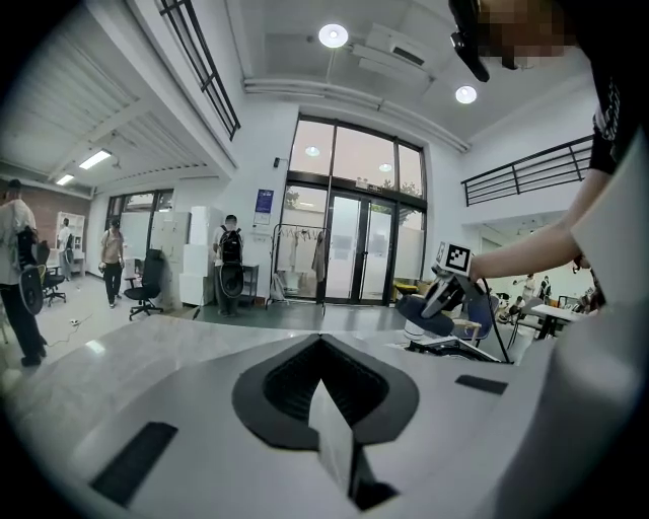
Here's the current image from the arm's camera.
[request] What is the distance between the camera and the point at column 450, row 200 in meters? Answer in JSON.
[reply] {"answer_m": 3.04}
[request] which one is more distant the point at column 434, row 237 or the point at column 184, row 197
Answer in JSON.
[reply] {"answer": "point at column 434, row 237"}
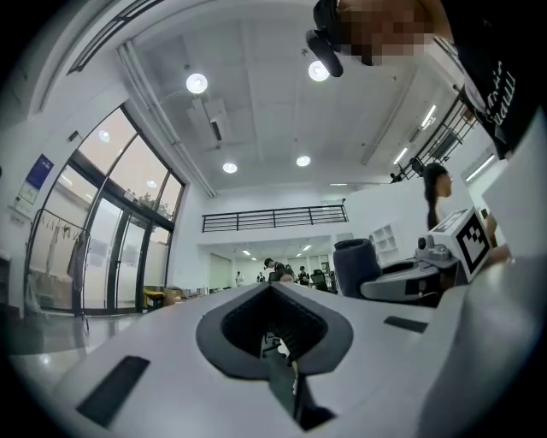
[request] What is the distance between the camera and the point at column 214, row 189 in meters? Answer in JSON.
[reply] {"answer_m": 5.49}
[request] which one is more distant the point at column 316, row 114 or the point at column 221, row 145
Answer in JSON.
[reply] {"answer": "point at column 221, row 145"}
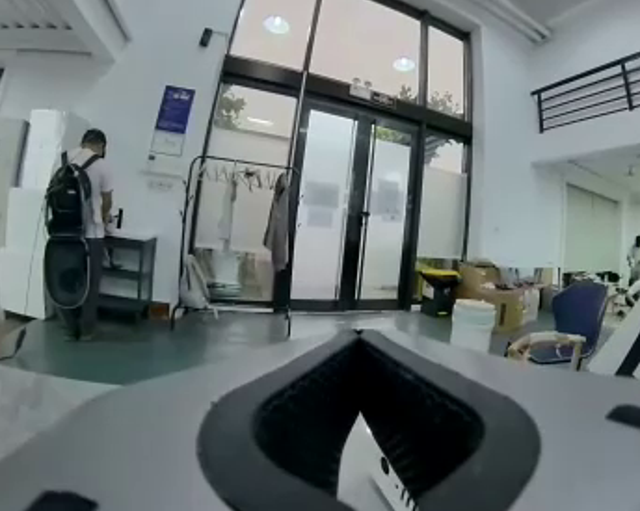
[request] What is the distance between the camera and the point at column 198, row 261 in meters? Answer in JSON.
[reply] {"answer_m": 2.79}
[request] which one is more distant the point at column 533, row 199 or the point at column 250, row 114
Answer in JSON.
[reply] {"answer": "point at column 533, row 199"}
